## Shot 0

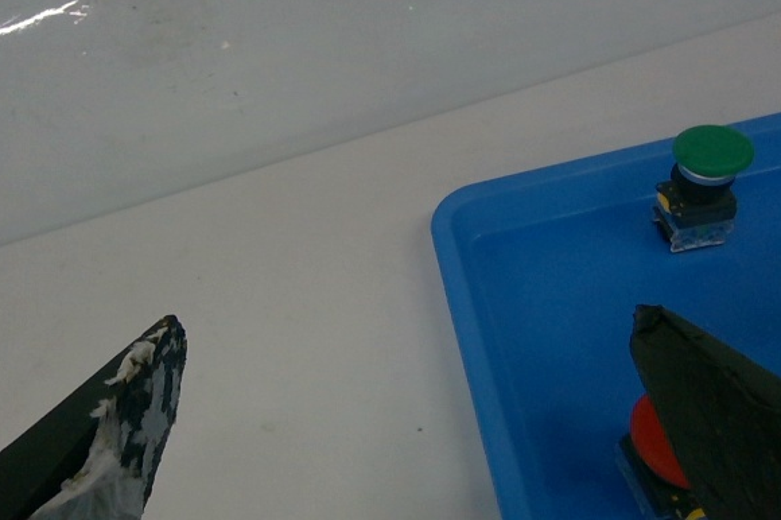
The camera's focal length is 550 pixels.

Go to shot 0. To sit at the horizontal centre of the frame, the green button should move left.
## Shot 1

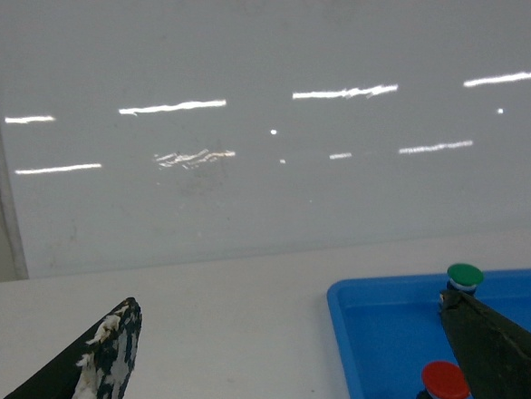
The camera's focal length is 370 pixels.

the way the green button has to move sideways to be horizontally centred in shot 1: left.
